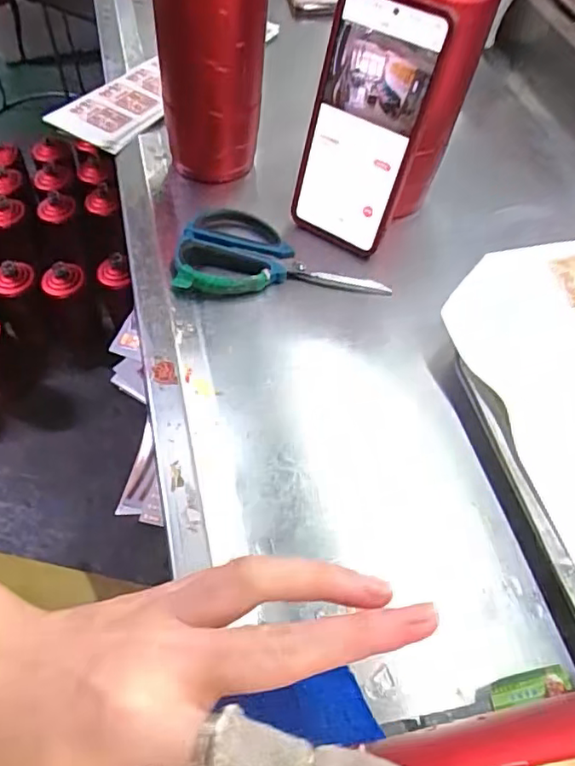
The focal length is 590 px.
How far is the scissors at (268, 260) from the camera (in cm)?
47.0
